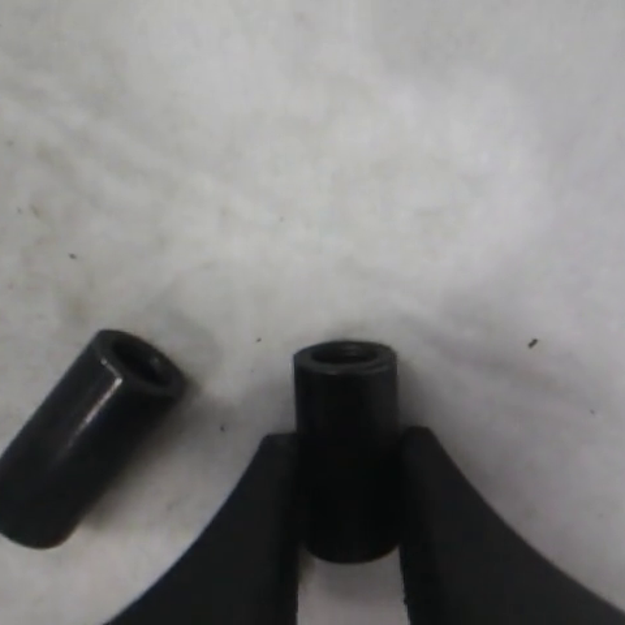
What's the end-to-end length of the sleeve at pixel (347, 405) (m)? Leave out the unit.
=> 0.038
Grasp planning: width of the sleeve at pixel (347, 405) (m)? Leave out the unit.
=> 0.016
